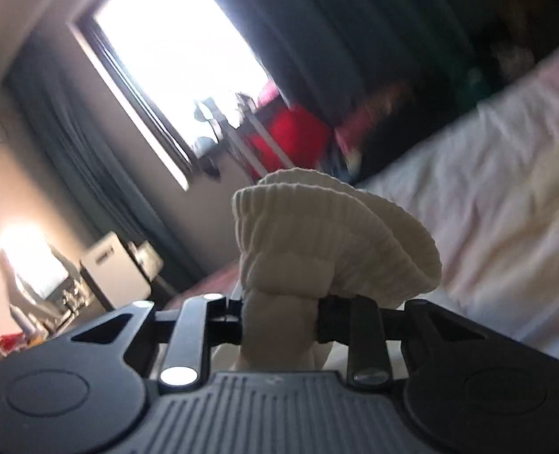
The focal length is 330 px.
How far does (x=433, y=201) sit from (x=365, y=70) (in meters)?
1.176

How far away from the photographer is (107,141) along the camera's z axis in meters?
1.818

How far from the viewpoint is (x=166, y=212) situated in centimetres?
195.6

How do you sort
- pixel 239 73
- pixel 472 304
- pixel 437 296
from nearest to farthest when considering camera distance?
1. pixel 472 304
2. pixel 437 296
3. pixel 239 73

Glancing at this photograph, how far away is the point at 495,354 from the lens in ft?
0.187

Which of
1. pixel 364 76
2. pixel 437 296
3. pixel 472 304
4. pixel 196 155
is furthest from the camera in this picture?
pixel 196 155

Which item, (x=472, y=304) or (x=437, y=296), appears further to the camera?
(x=437, y=296)

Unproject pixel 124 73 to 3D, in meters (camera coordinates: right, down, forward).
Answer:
(-0.968, -0.942, 1.716)

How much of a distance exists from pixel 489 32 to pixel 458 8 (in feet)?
0.653

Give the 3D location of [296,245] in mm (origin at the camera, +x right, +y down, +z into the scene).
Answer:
(5, 5, 98)

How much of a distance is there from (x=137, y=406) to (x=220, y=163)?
1789 mm

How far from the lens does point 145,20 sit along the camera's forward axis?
5.198ft

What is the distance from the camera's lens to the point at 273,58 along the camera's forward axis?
1.410m

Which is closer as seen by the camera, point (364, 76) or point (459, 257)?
point (459, 257)

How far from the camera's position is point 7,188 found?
1501 millimetres

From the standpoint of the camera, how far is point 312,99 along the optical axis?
1.448m

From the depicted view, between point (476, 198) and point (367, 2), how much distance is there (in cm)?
133.2

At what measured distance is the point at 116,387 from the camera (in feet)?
0.168

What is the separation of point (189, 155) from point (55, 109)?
98.7 cm

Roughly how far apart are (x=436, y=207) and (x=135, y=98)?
1.891m

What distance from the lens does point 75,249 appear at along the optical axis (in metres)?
1.816

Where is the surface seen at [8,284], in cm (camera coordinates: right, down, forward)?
(-142.3, 33.0, 127.7)
